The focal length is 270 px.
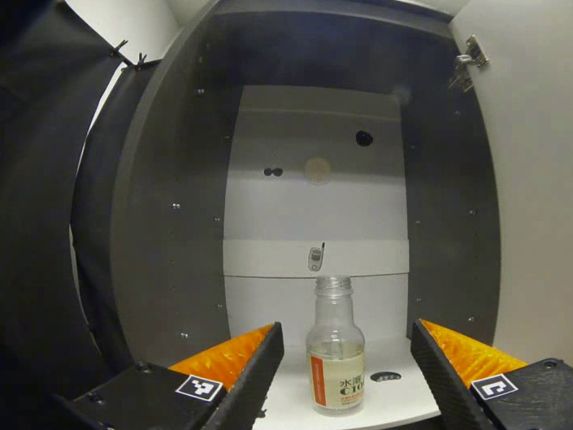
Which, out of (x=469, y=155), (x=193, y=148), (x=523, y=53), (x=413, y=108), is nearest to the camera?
(x=523, y=53)

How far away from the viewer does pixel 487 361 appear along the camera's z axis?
0.07m

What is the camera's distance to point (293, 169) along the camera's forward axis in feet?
1.63

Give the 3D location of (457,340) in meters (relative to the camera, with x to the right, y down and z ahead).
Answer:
(0.082, 0.076, 0.098)

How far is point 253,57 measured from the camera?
15.34 inches

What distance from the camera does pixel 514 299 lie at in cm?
17.1

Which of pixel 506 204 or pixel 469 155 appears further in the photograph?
pixel 469 155

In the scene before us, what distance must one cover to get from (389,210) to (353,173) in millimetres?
113

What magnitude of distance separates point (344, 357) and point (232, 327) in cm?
31.5

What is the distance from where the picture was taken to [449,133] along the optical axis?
30.3cm

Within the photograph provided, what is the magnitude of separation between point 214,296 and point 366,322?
0.30 metres

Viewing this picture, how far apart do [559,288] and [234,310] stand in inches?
19.99

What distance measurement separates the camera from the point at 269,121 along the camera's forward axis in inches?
19.86

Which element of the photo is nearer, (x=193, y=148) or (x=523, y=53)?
(x=523, y=53)

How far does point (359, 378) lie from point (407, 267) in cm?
30.4

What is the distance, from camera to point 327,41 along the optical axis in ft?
1.07

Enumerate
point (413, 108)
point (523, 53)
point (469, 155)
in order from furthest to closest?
1. point (413, 108)
2. point (469, 155)
3. point (523, 53)

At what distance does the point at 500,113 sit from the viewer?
7.51 inches

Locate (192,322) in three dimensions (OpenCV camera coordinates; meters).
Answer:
(-0.134, 0.157, 0.304)

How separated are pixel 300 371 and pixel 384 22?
633 millimetres

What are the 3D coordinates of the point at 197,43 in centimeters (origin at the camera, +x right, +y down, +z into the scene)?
(-12.9, -23.1, 24.2)

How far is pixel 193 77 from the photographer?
0.884ft

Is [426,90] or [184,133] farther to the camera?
[426,90]
